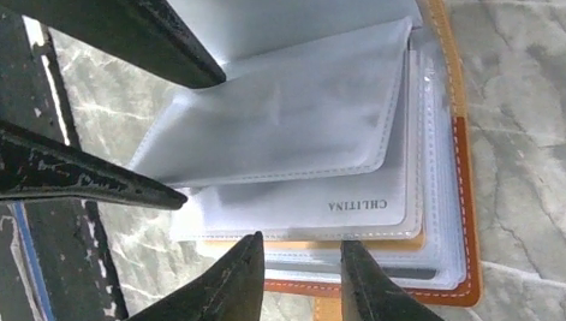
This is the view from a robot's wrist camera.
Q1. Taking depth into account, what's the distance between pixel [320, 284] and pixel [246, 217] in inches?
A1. 1.8 inches

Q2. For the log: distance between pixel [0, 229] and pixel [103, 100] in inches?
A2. 4.9 inches

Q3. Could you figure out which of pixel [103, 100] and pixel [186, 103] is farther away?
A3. pixel [103, 100]

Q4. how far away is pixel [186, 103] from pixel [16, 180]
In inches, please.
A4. 3.0 inches

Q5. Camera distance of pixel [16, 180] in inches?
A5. 4.0 inches

